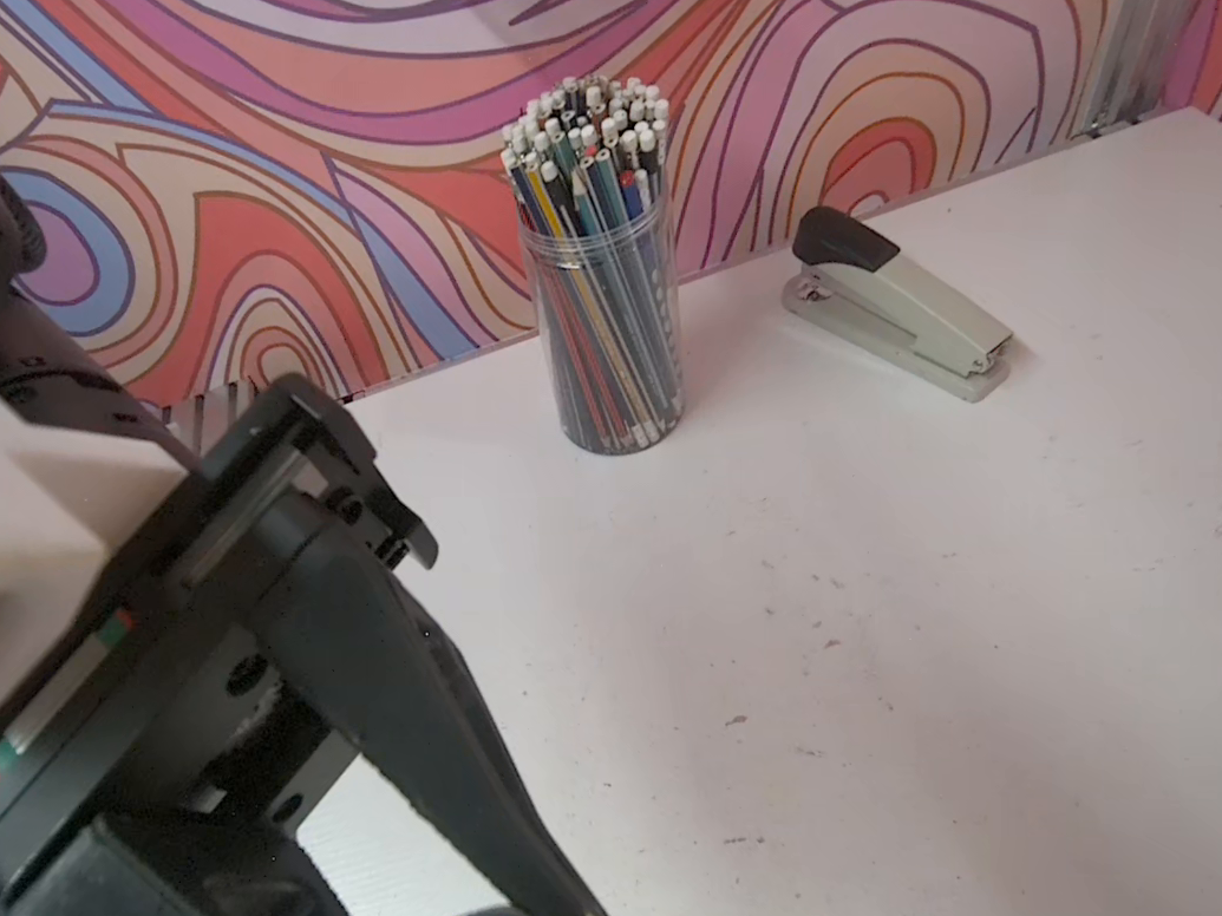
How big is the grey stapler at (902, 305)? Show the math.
Real size ≈ 14.4 cm
Edges: (794, 249), (1008, 360)
Size in the image = √((1008 − 794)² + (360 − 249)²) = 241 px
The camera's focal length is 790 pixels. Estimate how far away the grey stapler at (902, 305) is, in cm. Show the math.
Distance = focal length × real size / size in the image = 790 × 14.4 / 241 = 47.2 cm
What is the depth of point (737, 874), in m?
0.35
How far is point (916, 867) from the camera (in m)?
0.34
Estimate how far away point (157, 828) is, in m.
0.13
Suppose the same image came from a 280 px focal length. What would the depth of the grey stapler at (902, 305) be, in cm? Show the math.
Distance = focal length × real size / size in the image = 280 × 14.4 / 241 = 16.7 cm
